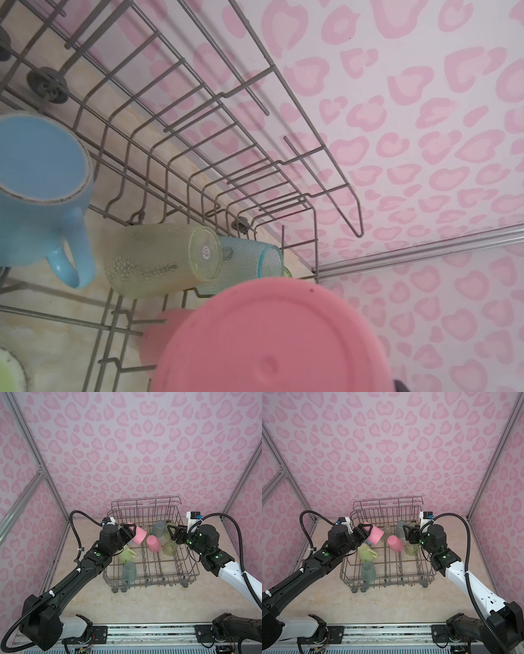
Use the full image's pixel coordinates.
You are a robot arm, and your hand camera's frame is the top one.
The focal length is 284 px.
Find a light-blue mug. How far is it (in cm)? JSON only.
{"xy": [12, 188], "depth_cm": 15.9}
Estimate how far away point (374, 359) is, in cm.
7.1
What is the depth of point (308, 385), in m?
0.067
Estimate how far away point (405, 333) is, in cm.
74.4
